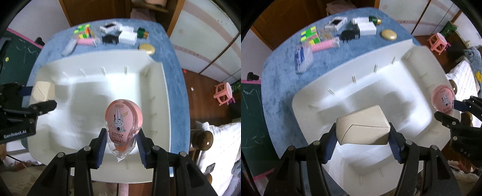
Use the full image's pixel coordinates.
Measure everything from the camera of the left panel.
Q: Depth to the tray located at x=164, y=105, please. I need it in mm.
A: 147 mm.
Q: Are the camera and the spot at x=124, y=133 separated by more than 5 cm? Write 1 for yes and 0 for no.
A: 1
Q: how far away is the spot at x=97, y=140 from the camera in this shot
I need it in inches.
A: The depth is 4 in.
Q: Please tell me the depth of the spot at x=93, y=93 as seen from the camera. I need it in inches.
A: About 9 in.
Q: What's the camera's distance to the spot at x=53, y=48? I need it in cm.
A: The spot at x=53, y=48 sits about 28 cm away.
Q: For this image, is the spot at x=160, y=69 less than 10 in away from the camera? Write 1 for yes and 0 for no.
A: 1
